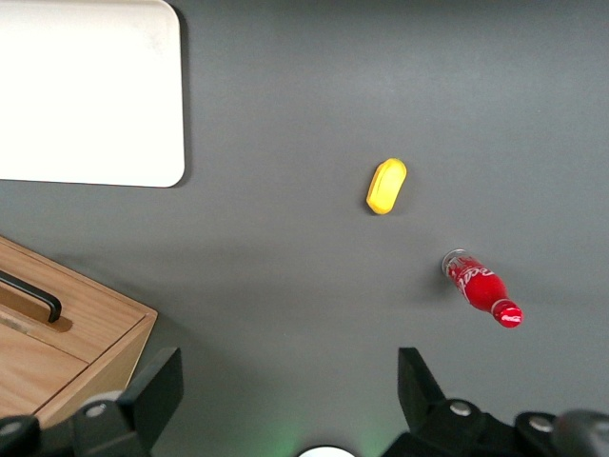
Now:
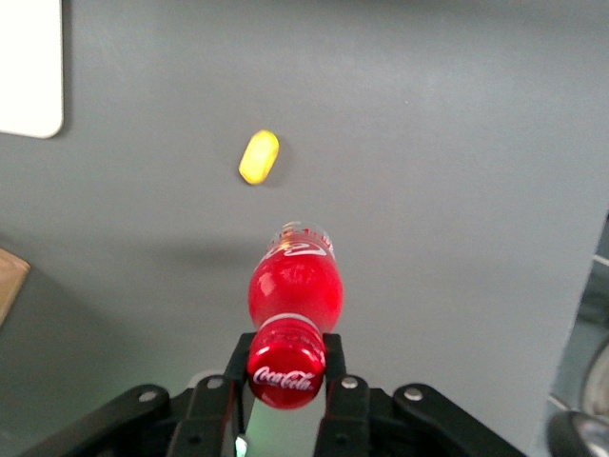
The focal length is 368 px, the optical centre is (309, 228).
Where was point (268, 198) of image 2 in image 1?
[394, 226]
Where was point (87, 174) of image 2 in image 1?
[209, 219]
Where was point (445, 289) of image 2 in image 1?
[590, 306]
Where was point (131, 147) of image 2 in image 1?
[252, 187]
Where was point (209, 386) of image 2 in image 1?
on the gripper
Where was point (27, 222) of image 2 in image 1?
[153, 271]
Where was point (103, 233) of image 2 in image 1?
[227, 276]
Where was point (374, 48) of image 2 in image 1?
[501, 58]
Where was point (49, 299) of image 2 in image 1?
[177, 344]
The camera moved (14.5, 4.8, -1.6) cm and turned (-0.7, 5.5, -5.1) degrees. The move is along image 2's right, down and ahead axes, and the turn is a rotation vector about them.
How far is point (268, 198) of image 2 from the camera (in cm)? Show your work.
Same point in image 1: (394, 226)
Lens distortion: small
With the camera's turn undone = (394, 226) rotated by (0.7, -5.5, 5.1) degrees = (358, 227)
Parallax in x = 358 - 268 = 90 px
Pixels from centre = 358 - 309 = 49 px
Depth = (focal length * move right - pixels from centre * move ahead) / parallax = (368 * 14.5 - 49 * (-1.6)) / 90 = (5336 - (-78.4)) / 90 = 5414.4 / 90 = 60.2 cm
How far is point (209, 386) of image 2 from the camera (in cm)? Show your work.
Same point in image 1: it moves with the camera, so can't triangulate
Estimated depth: about 10.7 cm
